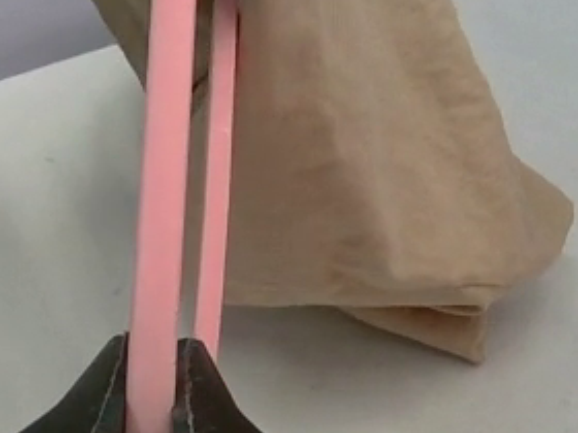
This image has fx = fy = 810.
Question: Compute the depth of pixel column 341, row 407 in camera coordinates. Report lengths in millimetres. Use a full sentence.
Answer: The estimated depth of pixel column 341, row 407 from the camera is 414 millimetres.

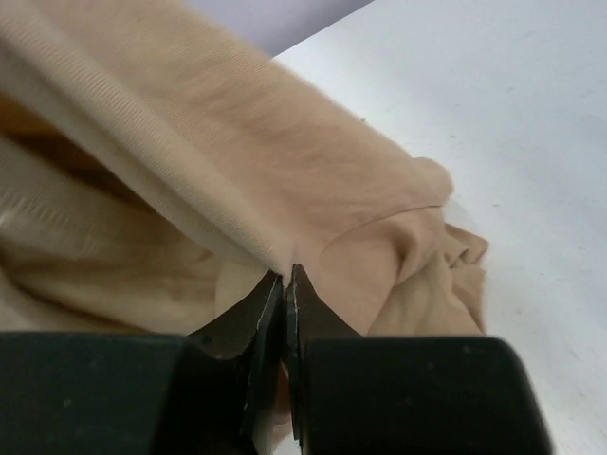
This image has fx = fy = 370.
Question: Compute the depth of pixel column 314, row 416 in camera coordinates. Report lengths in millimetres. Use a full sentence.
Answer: The estimated depth of pixel column 314, row 416 from the camera is 30 millimetres.

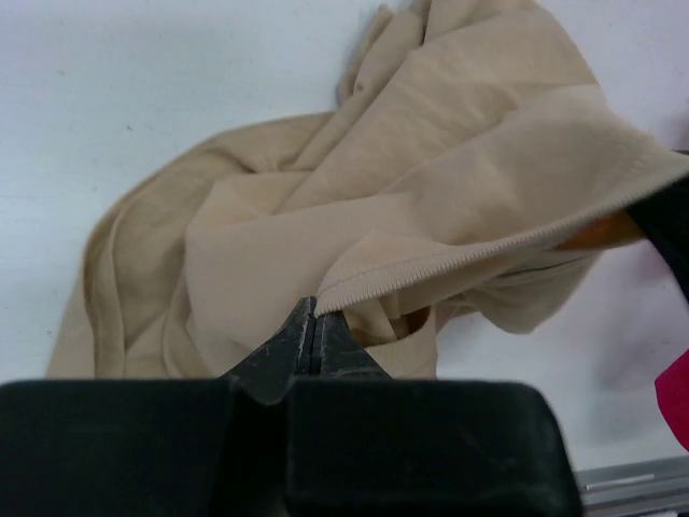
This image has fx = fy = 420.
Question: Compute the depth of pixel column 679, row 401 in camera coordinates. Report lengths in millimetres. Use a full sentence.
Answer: The estimated depth of pixel column 679, row 401 from the camera is 291 millimetres.

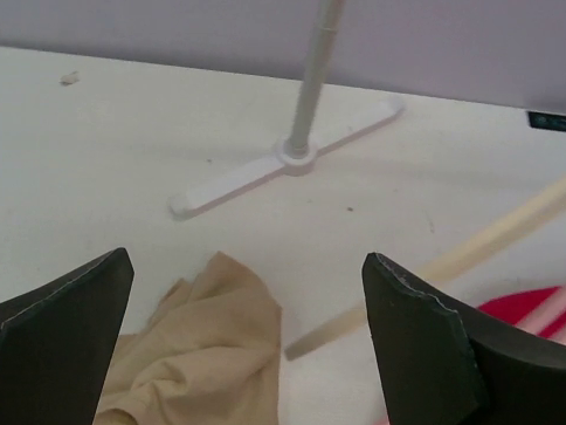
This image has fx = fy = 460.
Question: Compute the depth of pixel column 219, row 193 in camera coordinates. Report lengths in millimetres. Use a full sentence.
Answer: The estimated depth of pixel column 219, row 193 from the camera is 605 millimetres.

